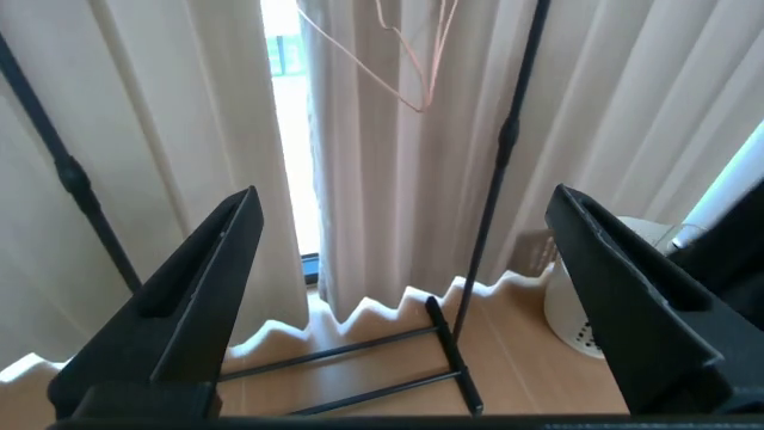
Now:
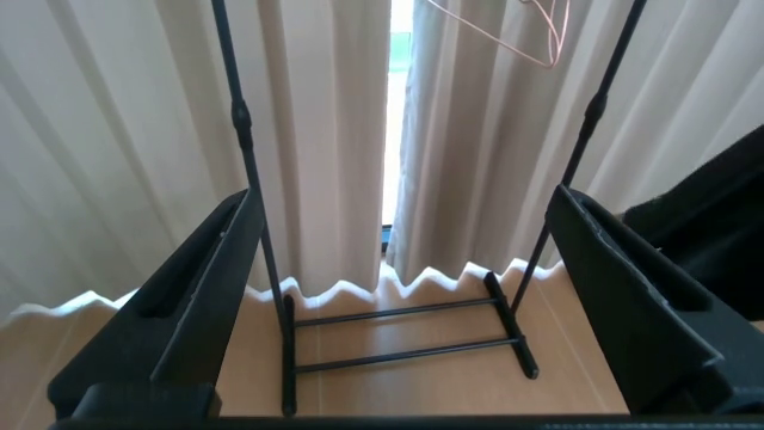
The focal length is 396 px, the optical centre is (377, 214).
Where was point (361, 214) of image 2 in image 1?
[276, 249]
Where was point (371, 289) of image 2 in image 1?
[303, 328]
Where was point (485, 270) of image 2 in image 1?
[426, 294]
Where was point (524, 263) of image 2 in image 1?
[464, 282]
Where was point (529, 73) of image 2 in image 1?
[446, 90]
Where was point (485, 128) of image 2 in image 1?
[400, 155]
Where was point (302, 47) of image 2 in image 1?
[165, 81]
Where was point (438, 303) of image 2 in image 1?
[379, 338]
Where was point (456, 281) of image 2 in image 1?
[396, 309]
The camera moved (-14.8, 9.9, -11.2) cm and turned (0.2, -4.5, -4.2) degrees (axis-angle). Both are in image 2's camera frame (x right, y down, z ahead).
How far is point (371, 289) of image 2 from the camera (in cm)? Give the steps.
In image 1: (303, 328)
Lens distortion: small
With the camera's turn undone = (303, 328) rotated by (-0.2, 4.5, 4.2) degrees = (327, 324)
Disparity in x = 327 - 371 = -44 px
Pixels from centre = 327 - 377 = -50 px
Depth = (focal length × move right - pixels from centre × move ahead) / disparity = (396 × (-14.8) - (-50) × (-11.2)) / (-44) = (-5860.8 - 560) / (-44) = -6420.8 / (-44) = 145.9 cm
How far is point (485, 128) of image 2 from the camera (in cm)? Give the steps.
In image 1: (400, 155)
Lens distortion: small
With the camera's turn undone = (400, 155) rotated by (-0.2, 4.5, 4.2) degrees = (436, 159)
Disparity in x = 436 - 485 = -49 px
Pixels from centre = 436 - 377 = 59 px
Depth = (focal length × move right - pixels from centre × move ahead) / disparity = (396 × (-14.8) - 59 × (-11.2)) / (-49) = (-5860.8 - (-660.8)) / (-49) = -5200 / (-49) = 106.1 cm
